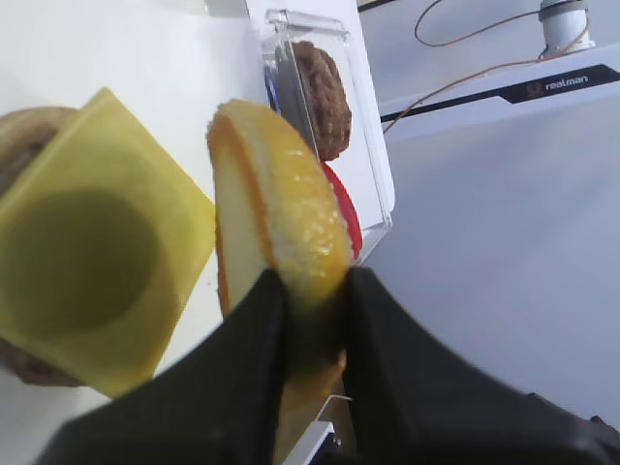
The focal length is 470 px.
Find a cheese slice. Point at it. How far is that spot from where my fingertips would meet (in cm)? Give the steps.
Where the fingertips would meet: at (315, 320), depth ≈ 12.1 cm
Cheese slice: at (108, 227), depth ≈ 16.7 cm
Forward = object depth − fingertip depth = 16.7 − 12.1 = 4.6 cm
Right of the fingertips ≈ -7.2 cm
Down from the fingertips ≈ -2.2 cm
Distance = √(forward² + right² + down²) = √(4.6² + (-7.2)² + (-2.2)²) = 8.8 cm
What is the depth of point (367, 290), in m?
0.102
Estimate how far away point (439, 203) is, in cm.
176.0
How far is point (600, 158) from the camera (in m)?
1.540
